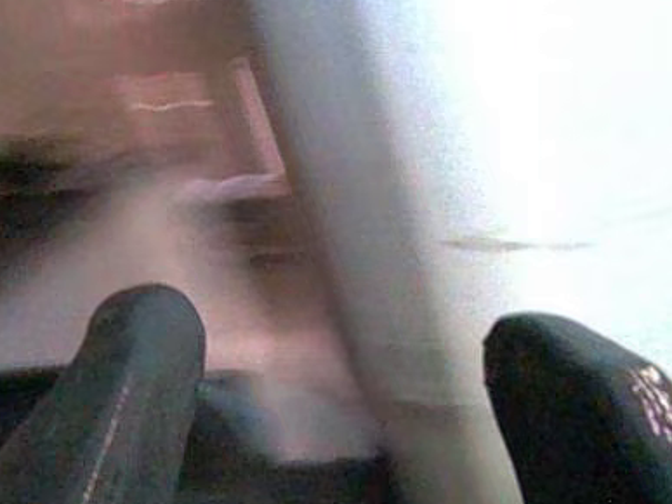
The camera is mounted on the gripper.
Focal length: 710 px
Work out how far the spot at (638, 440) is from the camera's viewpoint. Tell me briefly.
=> Roughly 0.07 meters from the viewpoint.
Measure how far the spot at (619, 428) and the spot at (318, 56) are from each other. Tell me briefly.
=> About 0.27 meters apart.
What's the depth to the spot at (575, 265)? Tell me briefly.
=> About 0.34 meters.
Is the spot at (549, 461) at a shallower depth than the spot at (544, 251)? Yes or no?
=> Yes
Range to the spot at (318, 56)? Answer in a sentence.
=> I'd say 0.32 meters.
